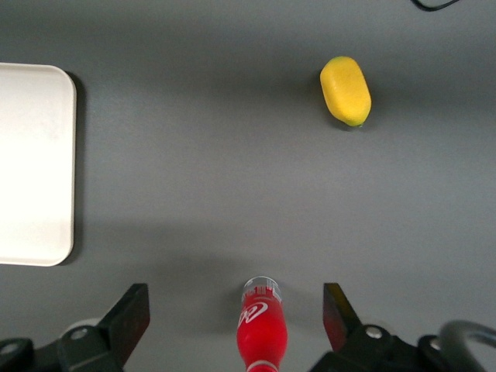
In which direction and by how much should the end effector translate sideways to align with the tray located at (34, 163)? 287 mm to the left.
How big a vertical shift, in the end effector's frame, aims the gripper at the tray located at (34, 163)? 53 mm up.
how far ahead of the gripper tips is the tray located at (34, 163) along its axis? 254 mm.
